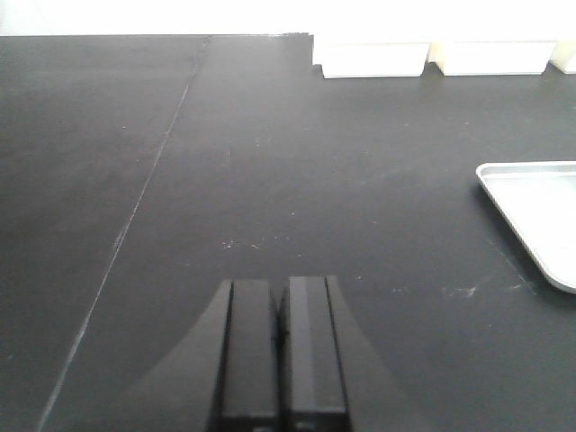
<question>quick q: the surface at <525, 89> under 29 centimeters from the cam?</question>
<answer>no</answer>
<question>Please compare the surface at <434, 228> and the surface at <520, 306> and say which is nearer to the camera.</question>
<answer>the surface at <520, 306></answer>
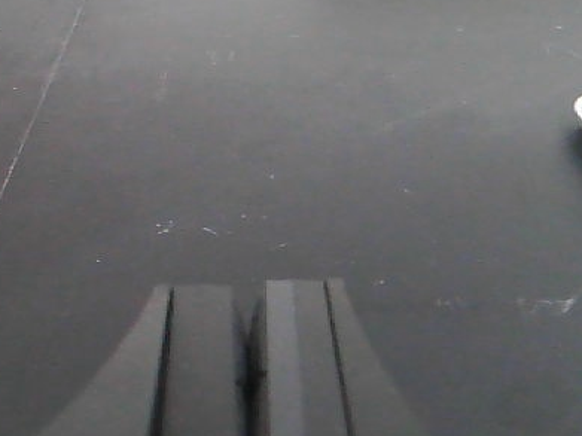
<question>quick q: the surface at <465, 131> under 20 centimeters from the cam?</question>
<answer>no</answer>
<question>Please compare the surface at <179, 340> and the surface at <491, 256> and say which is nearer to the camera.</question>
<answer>the surface at <179, 340></answer>
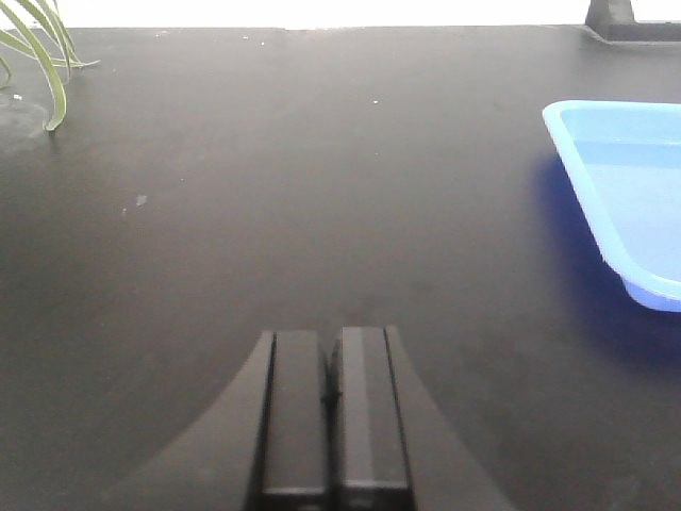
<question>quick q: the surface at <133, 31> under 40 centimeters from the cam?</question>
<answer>no</answer>
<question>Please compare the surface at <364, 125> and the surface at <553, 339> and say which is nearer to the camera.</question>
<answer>the surface at <553, 339></answer>
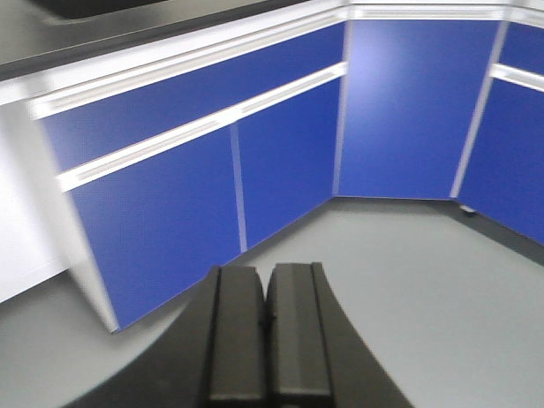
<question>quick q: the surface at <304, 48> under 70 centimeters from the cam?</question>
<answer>no</answer>
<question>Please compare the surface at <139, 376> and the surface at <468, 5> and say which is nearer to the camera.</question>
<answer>the surface at <139, 376></answer>
